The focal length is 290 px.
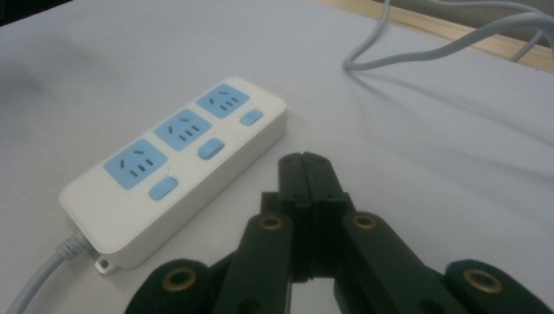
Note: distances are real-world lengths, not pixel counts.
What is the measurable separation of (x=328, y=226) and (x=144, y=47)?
36.1 cm

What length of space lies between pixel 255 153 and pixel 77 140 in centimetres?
16.8

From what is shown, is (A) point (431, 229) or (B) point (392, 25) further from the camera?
(B) point (392, 25)

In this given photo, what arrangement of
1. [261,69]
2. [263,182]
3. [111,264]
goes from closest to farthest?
[111,264]
[263,182]
[261,69]

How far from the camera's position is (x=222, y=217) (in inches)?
8.00

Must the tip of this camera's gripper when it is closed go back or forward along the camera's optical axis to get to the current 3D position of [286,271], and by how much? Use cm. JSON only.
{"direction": "back", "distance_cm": 5.7}

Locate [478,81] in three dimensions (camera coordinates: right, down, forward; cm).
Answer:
(20.4, -7.6, 28.4)

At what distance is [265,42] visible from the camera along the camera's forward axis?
0.346 m

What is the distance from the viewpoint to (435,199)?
8.10 inches

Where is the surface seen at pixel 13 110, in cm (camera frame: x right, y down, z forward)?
(-26.6, -4.7, 28.6)

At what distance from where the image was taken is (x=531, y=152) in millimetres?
228

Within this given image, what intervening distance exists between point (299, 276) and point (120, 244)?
0.128 m

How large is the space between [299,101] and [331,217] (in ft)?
0.687

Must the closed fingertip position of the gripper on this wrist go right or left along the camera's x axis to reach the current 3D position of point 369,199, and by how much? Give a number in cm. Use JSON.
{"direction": "right", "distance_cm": 5.9}

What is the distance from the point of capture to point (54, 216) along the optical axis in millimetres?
209

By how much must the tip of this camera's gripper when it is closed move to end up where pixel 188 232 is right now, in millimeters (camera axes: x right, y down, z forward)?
(-70, 46, 85)

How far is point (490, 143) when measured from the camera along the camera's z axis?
23.6cm

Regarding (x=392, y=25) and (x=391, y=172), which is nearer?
(x=391, y=172)

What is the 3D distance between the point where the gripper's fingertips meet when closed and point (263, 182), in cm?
11.1

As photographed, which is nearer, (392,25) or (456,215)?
(456,215)

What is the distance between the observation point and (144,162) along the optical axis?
198mm

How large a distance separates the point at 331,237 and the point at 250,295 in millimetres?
37

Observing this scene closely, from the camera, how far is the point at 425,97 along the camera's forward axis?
0.273m

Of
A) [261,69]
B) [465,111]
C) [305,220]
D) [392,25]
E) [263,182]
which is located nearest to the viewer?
[305,220]

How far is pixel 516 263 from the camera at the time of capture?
17.6cm

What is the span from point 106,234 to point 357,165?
0.180m

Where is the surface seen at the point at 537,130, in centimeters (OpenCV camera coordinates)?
(22.4, -2.3, 24.2)
